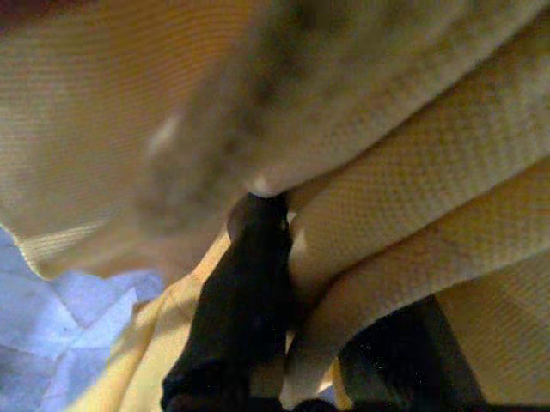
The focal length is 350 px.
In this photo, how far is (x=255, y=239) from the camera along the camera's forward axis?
6.2cm

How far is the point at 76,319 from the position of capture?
2.430ft

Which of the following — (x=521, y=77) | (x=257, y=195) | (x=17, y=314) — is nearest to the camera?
(x=521, y=77)

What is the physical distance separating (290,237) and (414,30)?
41 millimetres

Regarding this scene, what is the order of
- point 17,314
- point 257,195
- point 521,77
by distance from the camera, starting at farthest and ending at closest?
point 17,314 > point 257,195 > point 521,77

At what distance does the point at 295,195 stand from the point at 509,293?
4.4 cm

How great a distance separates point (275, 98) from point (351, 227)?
0.030 m

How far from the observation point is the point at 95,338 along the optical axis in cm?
72.9

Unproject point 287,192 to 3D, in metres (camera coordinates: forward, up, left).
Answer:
(0.071, 0.002, -0.002)

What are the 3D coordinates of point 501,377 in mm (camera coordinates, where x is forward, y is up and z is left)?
(71, -36, -46)

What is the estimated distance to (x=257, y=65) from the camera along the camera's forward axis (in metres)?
0.069

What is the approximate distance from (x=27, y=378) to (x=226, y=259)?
811mm

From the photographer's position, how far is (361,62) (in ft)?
0.200

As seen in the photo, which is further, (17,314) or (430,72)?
(17,314)

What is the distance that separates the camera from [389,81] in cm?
5.9

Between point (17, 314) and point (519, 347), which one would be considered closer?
point (519, 347)

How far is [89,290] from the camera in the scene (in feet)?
2.594

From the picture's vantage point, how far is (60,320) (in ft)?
2.396

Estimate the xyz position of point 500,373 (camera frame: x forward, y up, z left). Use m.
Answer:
(0.071, -0.035, -0.046)

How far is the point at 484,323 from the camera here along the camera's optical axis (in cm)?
6.9

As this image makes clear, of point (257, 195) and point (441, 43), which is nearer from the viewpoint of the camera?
point (441, 43)

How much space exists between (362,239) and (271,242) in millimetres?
16
